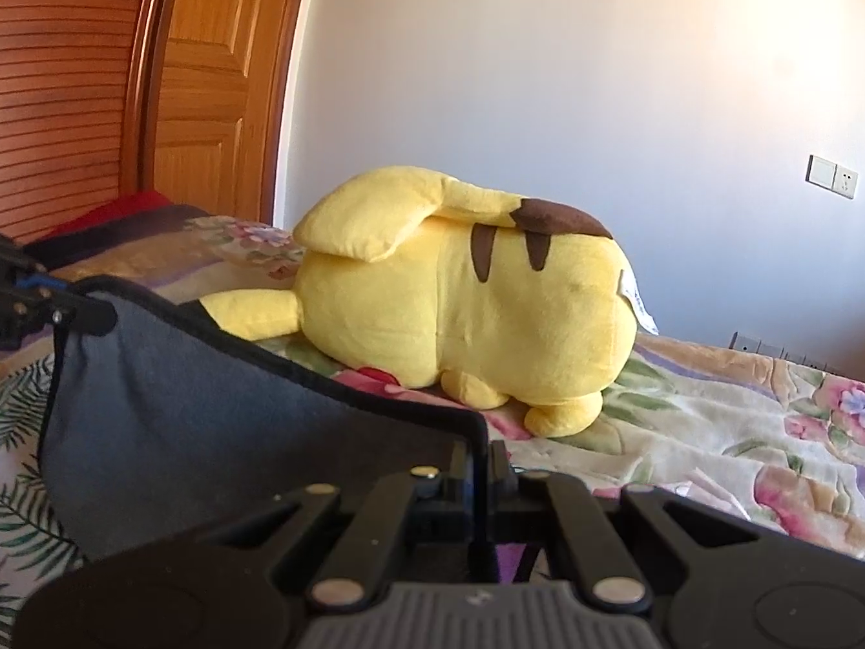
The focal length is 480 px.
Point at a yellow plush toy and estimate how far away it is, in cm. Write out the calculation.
Location: (426, 275)
Edges: (398, 380), (463, 183)
Span in the image = √((463 - 398)² + (380 - 183)²) = 207 px
Real span ≈ 21.8 cm
Distance = focal length · real span / span in the image = 480 · 21.8 / 207 = 50.6 cm
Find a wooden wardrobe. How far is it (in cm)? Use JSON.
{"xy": [125, 48], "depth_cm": 57.0}
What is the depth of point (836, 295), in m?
1.176
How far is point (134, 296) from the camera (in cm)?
17.2
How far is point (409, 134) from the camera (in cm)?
153.0
